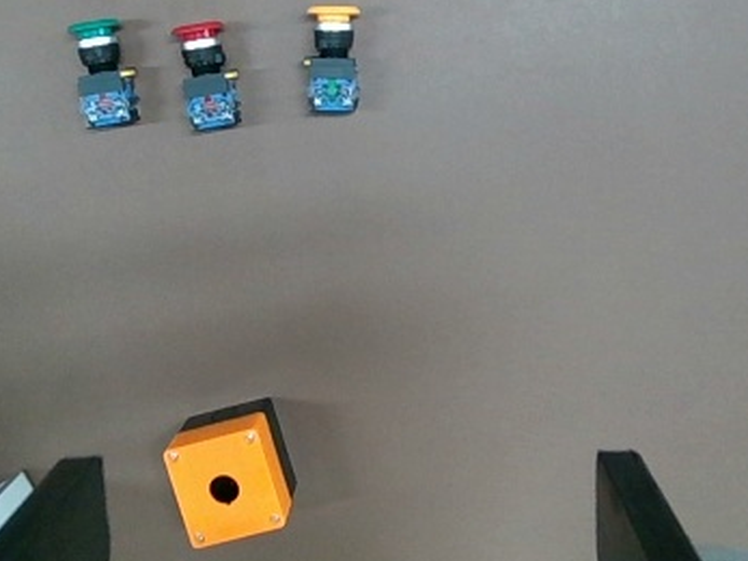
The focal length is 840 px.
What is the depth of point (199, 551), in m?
0.68
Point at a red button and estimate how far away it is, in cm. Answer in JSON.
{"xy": [210, 76], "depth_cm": 61.1}
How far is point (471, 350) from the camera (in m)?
0.66
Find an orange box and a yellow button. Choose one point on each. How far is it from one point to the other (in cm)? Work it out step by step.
Orange box: pixel (229, 471), depth ≈ 60.4 cm
Yellow button: pixel (333, 65), depth ≈ 60.6 cm
Offset in the image plane ≈ 30.4 cm
Depth offset = 60.6 − 60.4 = 0.2 cm
Total distance = √(offset in the image plane² + depth offset²) = √(30.4² + 0.2²) = 30.4 cm
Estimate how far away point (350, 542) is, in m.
0.68
